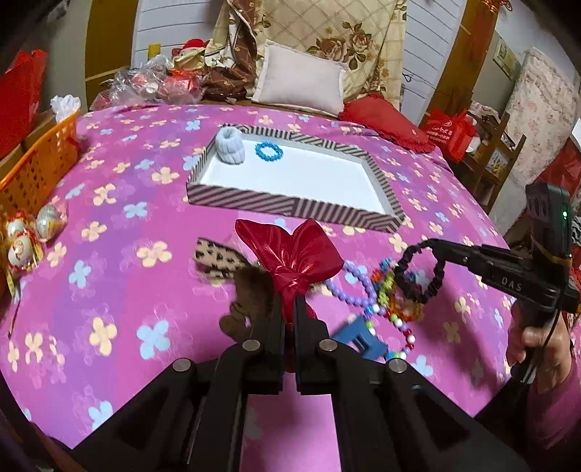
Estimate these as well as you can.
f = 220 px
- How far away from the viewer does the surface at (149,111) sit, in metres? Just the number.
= 0.511
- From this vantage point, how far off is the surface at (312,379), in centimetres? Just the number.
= 6.6
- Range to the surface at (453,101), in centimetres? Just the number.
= 96.3
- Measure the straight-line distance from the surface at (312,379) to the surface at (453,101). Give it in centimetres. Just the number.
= 173.0
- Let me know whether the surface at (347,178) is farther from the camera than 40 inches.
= Nope
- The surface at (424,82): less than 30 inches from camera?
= Nope
